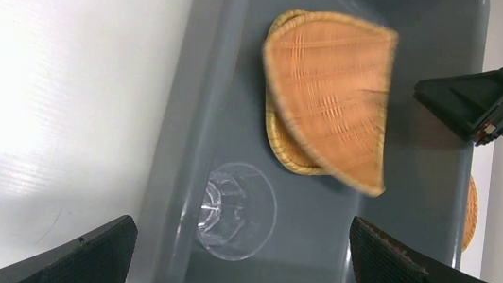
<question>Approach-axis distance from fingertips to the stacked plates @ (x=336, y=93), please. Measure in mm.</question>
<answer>Around 311 mm to go.</answer>
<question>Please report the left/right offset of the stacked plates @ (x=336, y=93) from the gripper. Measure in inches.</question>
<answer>Close to 4.2 in to the right.</answer>
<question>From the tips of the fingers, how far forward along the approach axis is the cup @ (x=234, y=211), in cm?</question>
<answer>Something like 15.7 cm.</answer>
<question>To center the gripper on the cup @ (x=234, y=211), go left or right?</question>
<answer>From what I can see, left.</answer>
